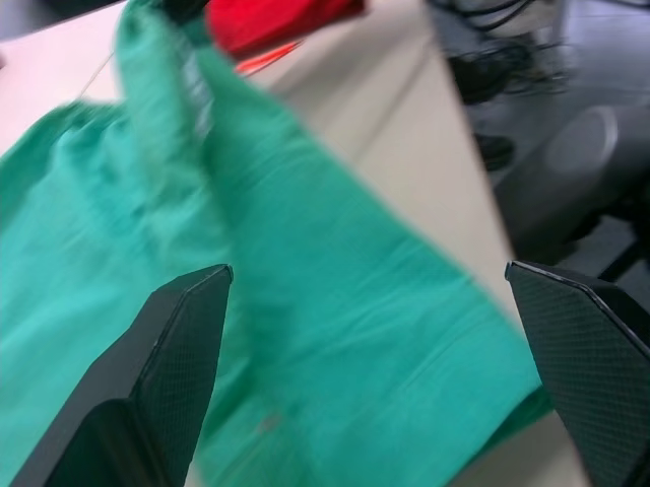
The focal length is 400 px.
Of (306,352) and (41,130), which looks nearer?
(306,352)

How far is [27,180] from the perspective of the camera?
295mm

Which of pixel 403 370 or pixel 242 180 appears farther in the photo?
pixel 242 180

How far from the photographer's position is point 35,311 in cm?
22.5

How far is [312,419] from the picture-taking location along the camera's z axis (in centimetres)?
14.4

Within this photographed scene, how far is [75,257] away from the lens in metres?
0.236

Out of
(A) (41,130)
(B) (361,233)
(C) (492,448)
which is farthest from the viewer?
(A) (41,130)

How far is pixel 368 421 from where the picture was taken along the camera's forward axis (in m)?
0.139

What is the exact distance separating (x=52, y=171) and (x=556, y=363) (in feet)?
1.099

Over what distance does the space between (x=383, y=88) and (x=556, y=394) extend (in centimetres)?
26.0

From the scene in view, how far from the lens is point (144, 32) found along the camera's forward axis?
0.205 meters

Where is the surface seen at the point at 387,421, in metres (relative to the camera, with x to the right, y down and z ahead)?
(0.022, 0.062, 0.136)

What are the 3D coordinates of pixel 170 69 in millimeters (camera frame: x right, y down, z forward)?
(-81, -91, 210)

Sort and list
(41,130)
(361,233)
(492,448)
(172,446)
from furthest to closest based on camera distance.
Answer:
(41,130), (361,233), (492,448), (172,446)

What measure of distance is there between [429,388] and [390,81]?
0.237 m

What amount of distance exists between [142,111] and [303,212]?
105mm

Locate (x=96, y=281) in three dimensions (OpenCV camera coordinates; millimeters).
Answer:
(-126, 22, 219)

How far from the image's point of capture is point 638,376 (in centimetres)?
6.0

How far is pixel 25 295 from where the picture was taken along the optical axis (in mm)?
235

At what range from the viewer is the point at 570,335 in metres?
0.075

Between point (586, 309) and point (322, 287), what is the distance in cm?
11.9
